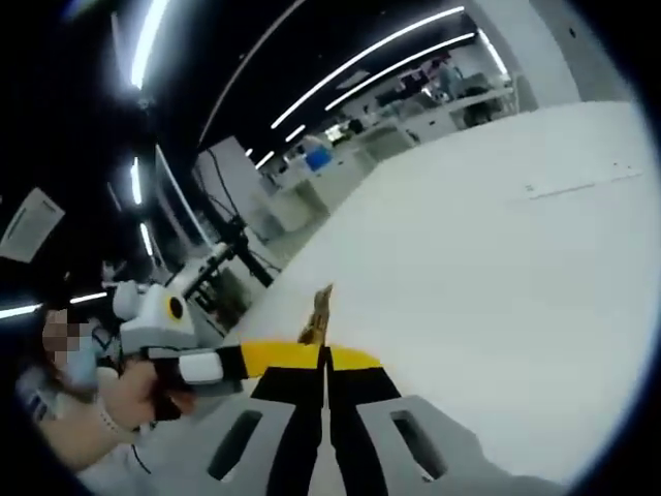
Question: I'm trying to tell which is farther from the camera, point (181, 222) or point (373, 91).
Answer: Point (373, 91).

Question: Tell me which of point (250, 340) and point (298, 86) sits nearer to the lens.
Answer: Point (250, 340).

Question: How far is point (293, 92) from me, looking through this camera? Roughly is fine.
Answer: About 367 centimetres.

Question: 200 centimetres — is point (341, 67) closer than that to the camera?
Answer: No.

